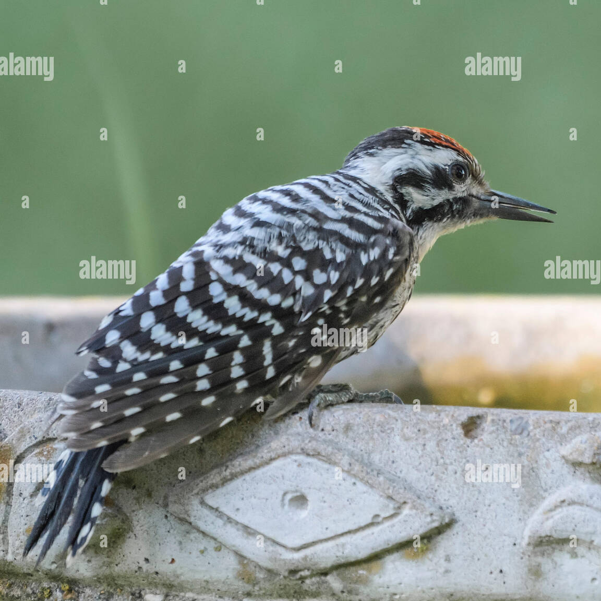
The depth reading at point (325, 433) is 28.2 cm.
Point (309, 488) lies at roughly 27.8 cm from the camera.
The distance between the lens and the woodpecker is 29.2 cm.
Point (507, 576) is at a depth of 27.2 cm.
